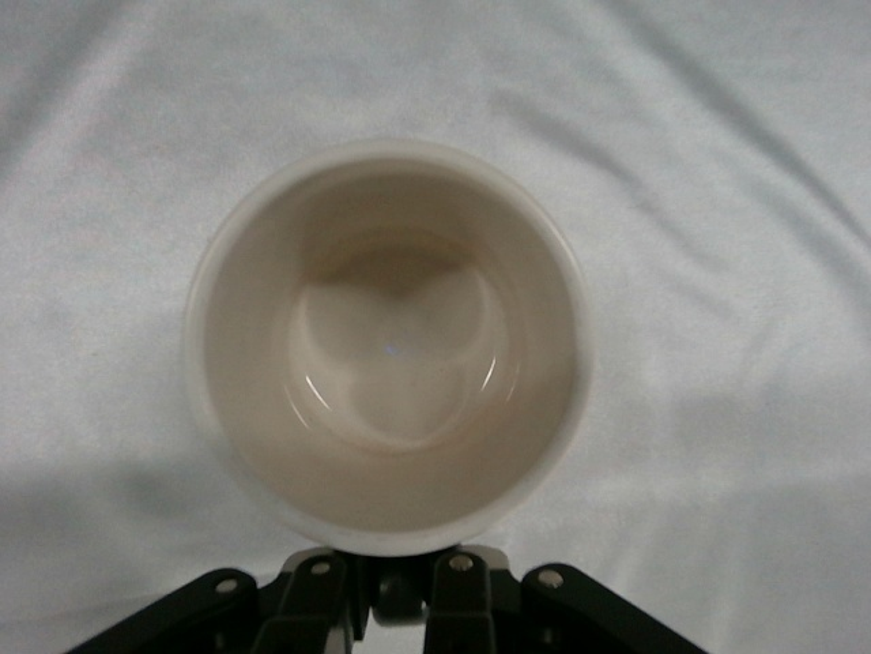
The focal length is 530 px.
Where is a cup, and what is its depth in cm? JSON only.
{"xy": [388, 350], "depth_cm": 18.7}
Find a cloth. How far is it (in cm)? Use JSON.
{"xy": [690, 136], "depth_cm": 25.0}
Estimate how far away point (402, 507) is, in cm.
13.9
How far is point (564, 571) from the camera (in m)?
0.110
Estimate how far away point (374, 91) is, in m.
0.239
